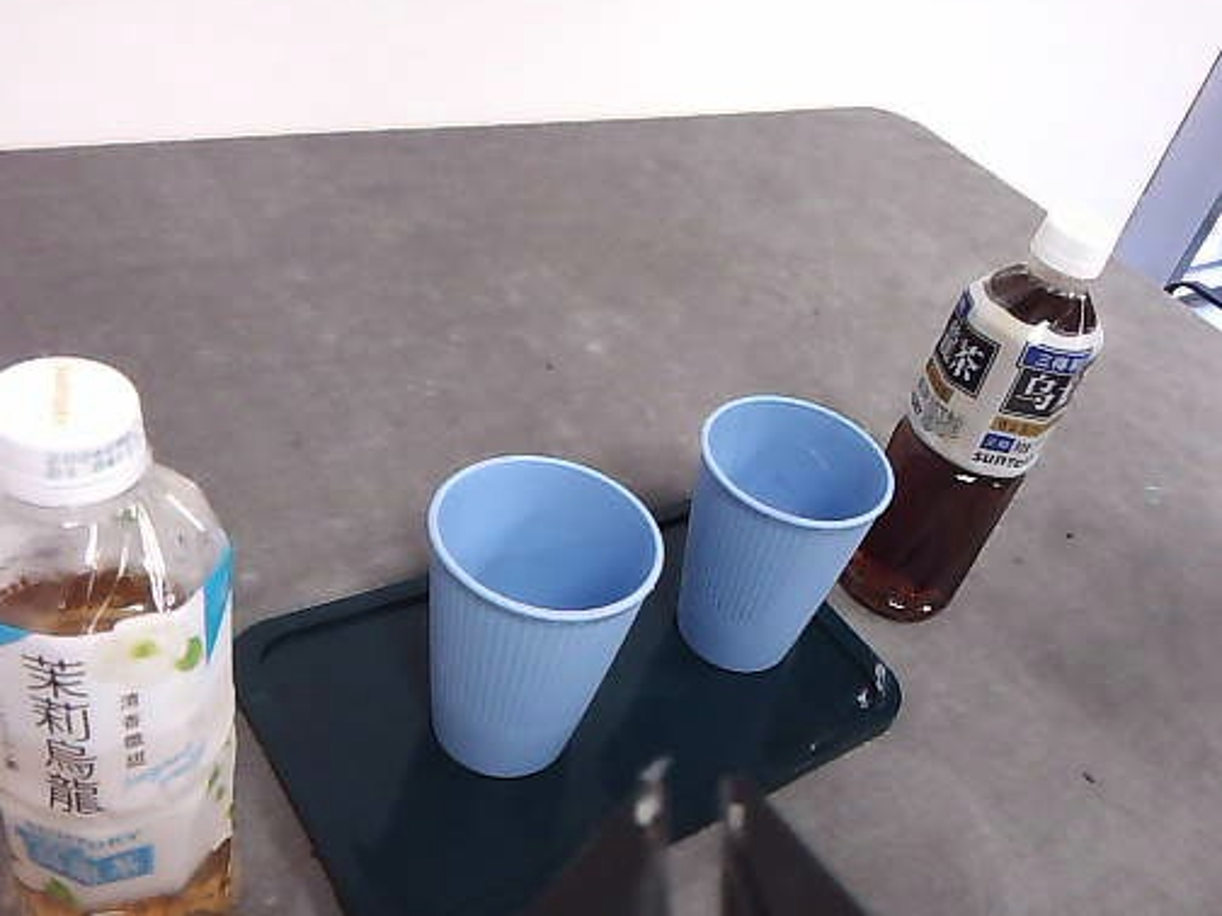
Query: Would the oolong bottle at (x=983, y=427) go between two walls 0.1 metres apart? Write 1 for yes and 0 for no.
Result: 1
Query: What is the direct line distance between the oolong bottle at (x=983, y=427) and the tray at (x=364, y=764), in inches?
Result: 11.3
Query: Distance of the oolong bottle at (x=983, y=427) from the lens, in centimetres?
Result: 46.6
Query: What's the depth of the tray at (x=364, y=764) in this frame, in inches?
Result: 16.7
